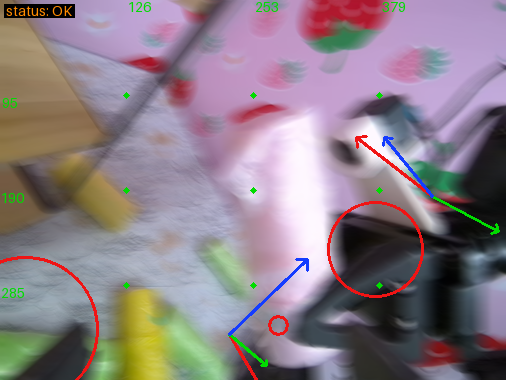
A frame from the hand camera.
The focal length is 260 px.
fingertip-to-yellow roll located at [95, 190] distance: 14.5 in
